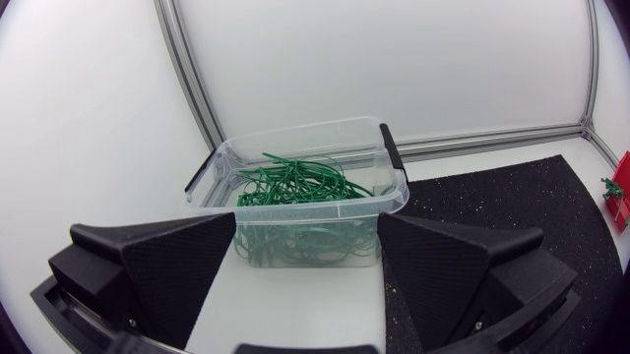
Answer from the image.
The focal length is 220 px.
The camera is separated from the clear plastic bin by 0.255 m.
